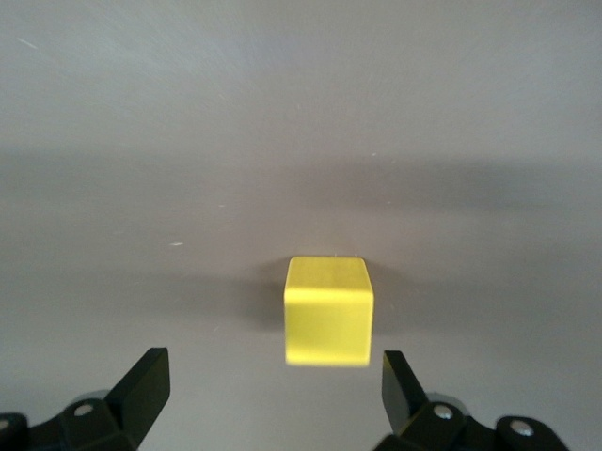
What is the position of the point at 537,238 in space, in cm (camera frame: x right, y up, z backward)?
(15.0, -0.7, -23.1)

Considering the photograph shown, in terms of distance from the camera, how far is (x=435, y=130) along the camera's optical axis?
0.701 feet

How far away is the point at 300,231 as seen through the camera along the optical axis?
0.776 ft

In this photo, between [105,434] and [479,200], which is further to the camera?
[479,200]

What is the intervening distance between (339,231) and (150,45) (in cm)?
15.6

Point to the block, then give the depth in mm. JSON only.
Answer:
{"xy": [327, 311], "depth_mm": 197}

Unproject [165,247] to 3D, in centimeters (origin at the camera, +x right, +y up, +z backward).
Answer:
(-9.3, -1.4, -24.3)

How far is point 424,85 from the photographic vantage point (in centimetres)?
20.7

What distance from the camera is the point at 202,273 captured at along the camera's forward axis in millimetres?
249

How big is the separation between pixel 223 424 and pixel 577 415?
10.67 inches

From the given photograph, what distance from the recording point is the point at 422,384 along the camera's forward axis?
10.59 inches

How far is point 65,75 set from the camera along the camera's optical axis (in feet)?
0.70

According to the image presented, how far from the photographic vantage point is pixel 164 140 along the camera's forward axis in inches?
8.73

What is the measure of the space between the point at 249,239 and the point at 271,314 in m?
0.06

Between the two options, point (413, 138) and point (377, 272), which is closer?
point (413, 138)

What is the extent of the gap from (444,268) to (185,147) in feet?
0.60

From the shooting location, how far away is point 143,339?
26.7 cm

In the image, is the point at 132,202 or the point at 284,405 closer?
the point at 132,202
